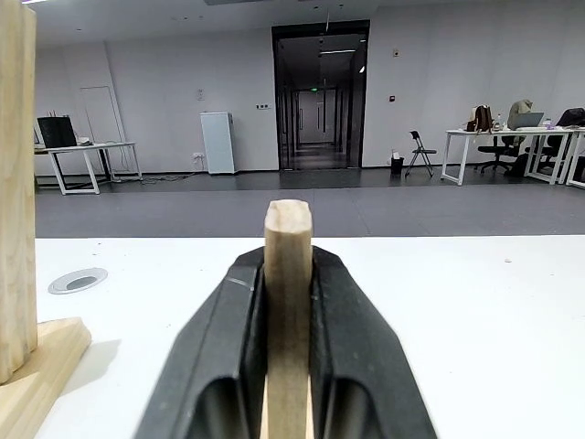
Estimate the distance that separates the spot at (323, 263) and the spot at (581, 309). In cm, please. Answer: 26.3 centimeters
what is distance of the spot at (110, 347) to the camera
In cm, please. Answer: 19.7 centimeters
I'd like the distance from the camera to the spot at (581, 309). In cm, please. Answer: 21.4 centimeters
